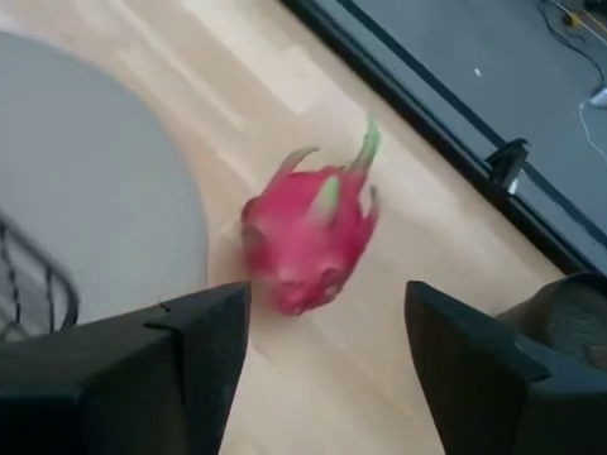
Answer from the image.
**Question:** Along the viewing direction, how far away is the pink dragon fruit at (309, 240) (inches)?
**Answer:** 10.4

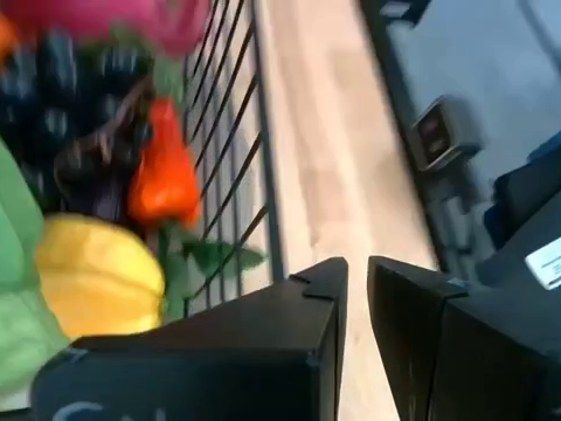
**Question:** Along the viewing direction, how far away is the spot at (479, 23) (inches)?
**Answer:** 78.3

